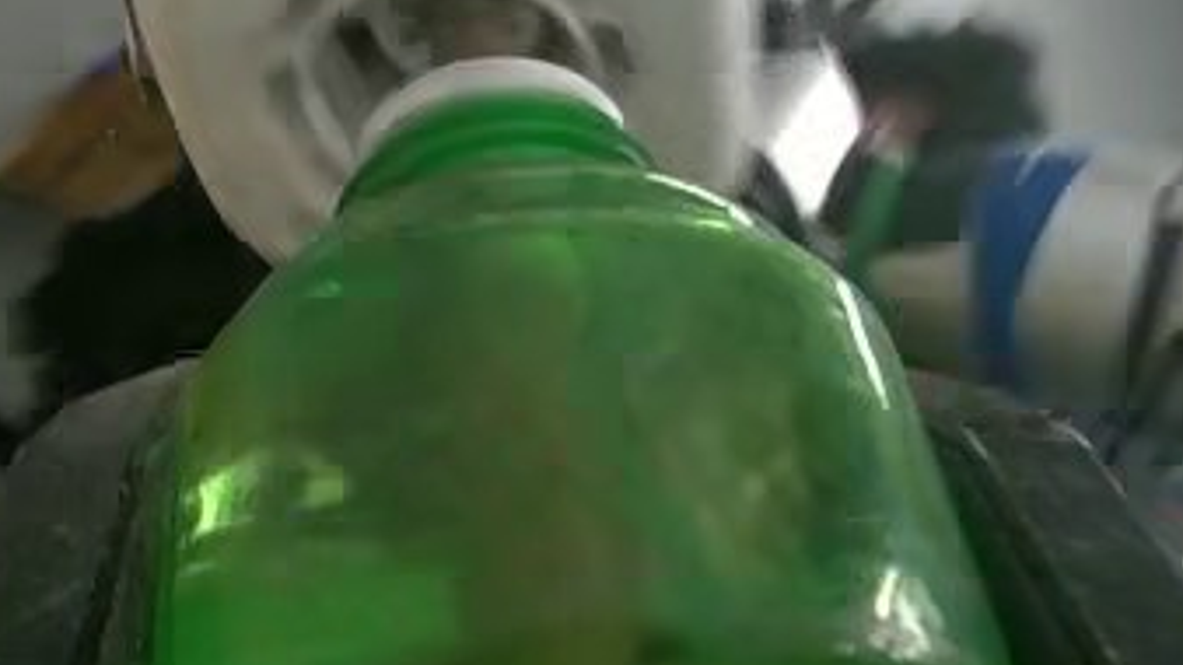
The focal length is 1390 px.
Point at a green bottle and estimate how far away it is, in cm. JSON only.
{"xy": [582, 656], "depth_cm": 5.9}
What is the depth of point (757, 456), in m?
0.065
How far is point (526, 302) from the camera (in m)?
0.069
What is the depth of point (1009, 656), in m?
0.065
